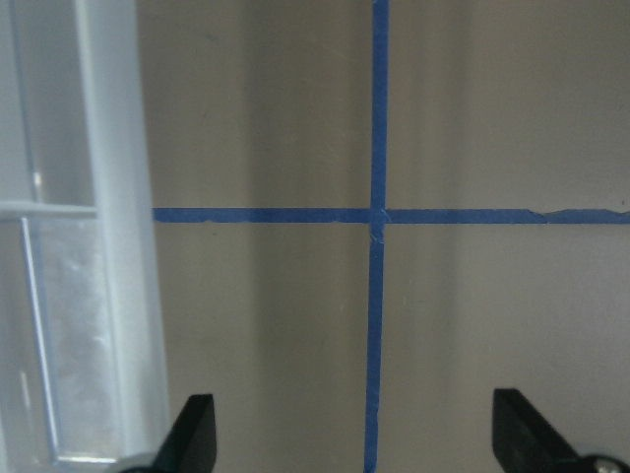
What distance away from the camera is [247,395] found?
1.099ft

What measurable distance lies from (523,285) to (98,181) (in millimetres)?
299

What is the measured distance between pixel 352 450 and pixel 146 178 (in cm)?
24.8

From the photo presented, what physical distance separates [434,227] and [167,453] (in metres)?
0.237

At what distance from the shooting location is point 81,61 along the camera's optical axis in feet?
0.958

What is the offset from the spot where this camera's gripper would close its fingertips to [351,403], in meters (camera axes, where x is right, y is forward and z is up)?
(0.012, 0.176, -0.065)

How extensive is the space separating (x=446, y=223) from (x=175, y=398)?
0.766 feet

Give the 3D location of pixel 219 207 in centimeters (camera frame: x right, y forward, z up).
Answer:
(-6.9, 30.9, 1.8)

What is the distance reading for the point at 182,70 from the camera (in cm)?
29.3

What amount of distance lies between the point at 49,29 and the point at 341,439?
346 millimetres

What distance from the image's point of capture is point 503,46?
0.943 ft

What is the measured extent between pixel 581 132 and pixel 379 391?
22.5 centimetres

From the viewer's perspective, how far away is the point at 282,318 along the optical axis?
32.4cm

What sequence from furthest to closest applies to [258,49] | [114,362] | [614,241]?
[114,362]
[614,241]
[258,49]

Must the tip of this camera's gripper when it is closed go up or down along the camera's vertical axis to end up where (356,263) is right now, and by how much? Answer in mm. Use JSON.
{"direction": "up", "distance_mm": 39}

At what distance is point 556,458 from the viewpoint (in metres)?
0.109

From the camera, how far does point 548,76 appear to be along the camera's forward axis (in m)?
0.290

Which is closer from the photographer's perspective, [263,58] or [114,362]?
[263,58]

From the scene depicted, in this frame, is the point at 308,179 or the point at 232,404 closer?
the point at 308,179

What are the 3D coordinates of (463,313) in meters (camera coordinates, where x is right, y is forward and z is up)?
(0.100, 0.321, -0.057)

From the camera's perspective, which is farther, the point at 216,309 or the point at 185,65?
the point at 216,309

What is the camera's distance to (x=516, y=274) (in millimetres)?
315

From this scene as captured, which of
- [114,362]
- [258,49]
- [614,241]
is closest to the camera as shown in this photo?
[258,49]

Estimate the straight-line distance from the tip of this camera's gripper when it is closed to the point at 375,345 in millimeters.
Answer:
171

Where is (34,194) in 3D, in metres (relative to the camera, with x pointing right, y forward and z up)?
(-0.194, 0.308, 0.026)

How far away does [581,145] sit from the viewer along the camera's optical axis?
0.298 m

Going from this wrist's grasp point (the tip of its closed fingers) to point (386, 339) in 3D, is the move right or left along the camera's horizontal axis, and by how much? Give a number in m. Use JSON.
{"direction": "right", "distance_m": 0.036}
